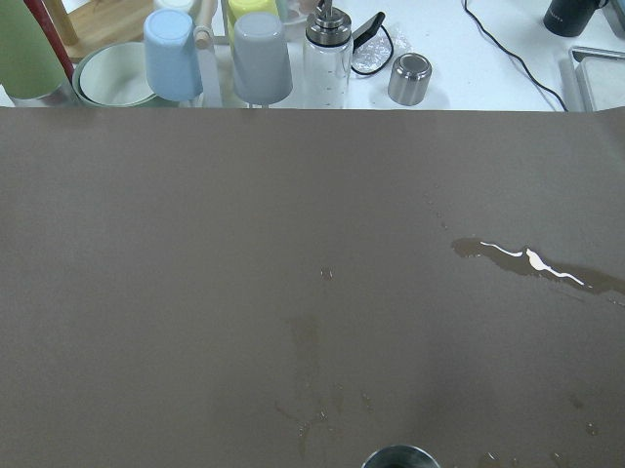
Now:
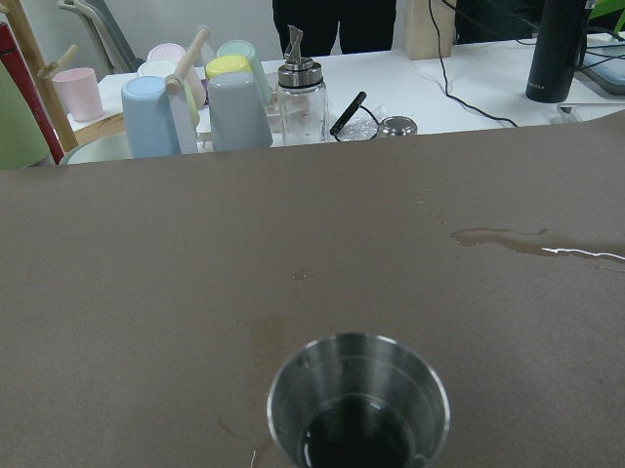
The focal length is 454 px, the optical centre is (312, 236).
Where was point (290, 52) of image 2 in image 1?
[322, 6]
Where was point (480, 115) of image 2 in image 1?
[495, 47]
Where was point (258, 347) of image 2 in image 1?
[298, 344]
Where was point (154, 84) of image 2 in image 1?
[178, 24]
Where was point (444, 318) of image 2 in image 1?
[437, 328]
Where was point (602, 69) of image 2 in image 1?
out of view
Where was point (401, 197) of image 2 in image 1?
[414, 193]
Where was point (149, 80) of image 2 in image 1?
[172, 17]
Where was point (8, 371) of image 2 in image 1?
[105, 351]
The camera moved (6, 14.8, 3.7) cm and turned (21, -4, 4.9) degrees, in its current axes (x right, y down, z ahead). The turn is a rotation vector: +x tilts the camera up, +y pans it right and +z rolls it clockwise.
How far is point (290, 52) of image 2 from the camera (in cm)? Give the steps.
Same point in image 1: (322, 6)
Lens distortion: small
Corrected for the turn = (322, 6) rotated by (-21, 4, -4.9) degrees = (340, 188)
Shift in y = 188 - 52 = 136 px
Pixels from centre = 188 - 236 = -48 px
Depth = (focal length × move down - pixels from centre × move ahead) / shift = (454 × 14.8 - (-48) × 3.7) / 136 = (6719.2 - (-177.6)) / 136 = 6896.8 / 136 = 50.7 cm
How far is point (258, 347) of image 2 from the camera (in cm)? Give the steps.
Same point in image 1: (298, 344)
Lens distortion: small
Corrected for the turn = (298, 344) rotated by (-21, 4, -4.9) degrees = (349, 546)
Shift in y = 546 - 347 = 199 px
Pixels from centre = 546 - 236 = 310 px
Depth = (focal length × move down - pixels from centre × move ahead) / shift = (454 × 14.8 - 310 × 3.7) / 199 = (6719.2 - 1147) / 199 = 5572.2 / 199 = 28.0 cm
